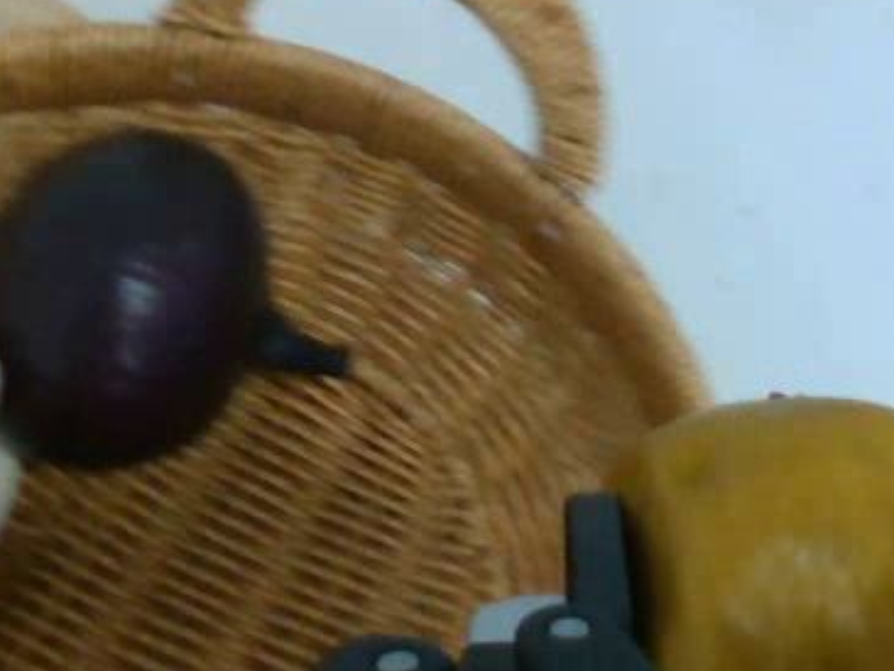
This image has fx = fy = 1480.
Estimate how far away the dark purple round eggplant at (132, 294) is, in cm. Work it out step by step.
Physical span ~ 6.9 cm
Endpoints: (70, 152), (194, 437)
Span in pixels = sqrt((194 - 70)**2 + (437 - 152)**2) = 311 px
Depth = focal length * physical span / span in pixels = 1480 * 6.9 / 311 = 32.8 cm
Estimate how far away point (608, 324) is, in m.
0.373
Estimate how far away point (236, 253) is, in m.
0.338
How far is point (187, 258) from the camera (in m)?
0.325
